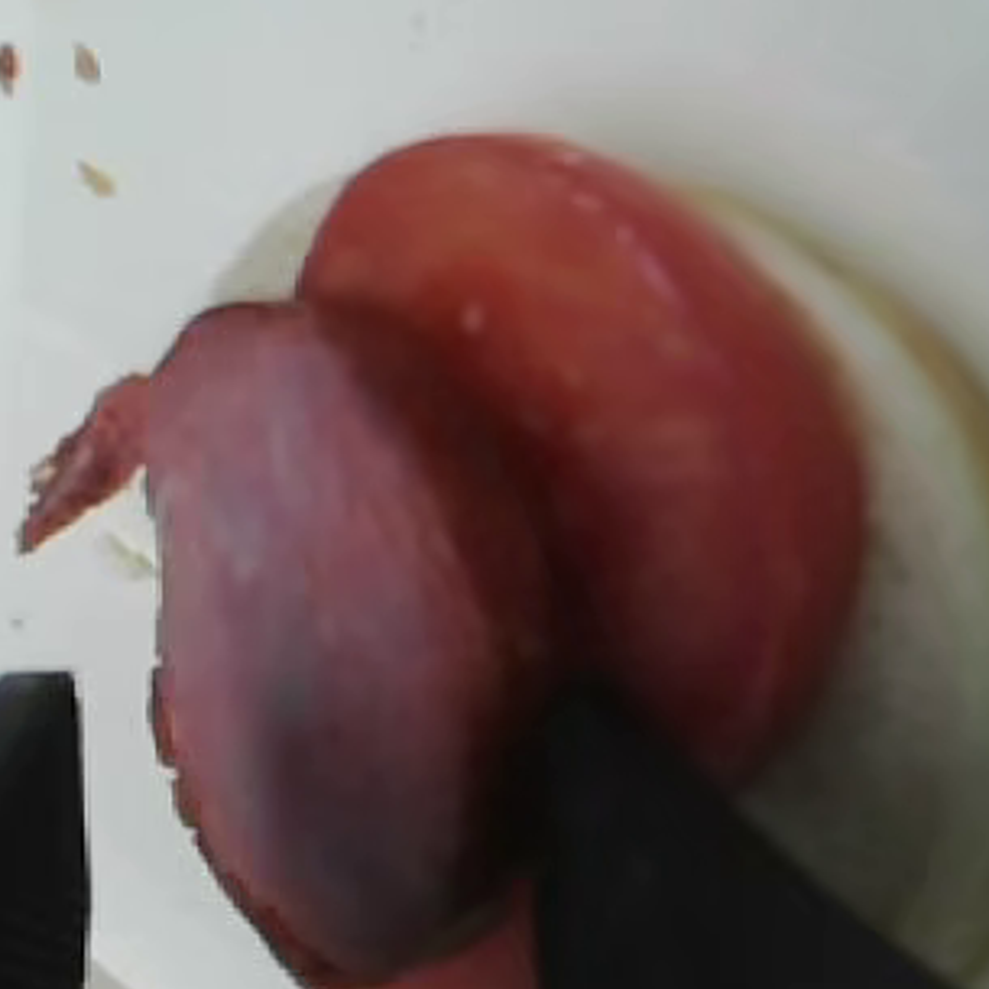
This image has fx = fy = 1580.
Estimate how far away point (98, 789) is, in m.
0.220
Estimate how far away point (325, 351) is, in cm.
12.1
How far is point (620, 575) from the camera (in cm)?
12.4
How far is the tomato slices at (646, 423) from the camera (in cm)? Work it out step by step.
Physical size ≈ 5.1 cm
Edges: (418, 145), (834, 651)
Size in the image = √((834 − 418)² + (651 − 145)²) = 655 px
Distance = focal length × physical size ÷ size in the image = 1580 × 5.1 ÷ 655 = 12.3 cm
